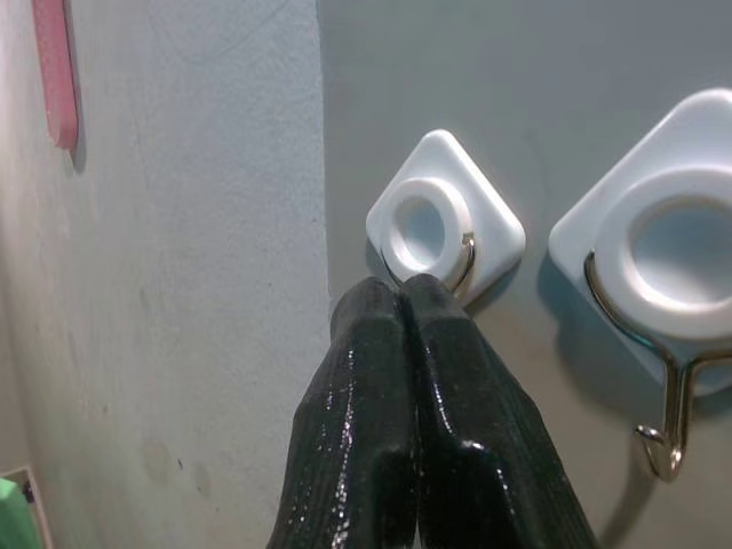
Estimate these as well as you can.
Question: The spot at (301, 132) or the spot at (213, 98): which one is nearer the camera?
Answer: The spot at (301, 132)

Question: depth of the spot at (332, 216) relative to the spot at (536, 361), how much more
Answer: About 5.9 cm

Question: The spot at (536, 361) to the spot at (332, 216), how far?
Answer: About 9.0 cm

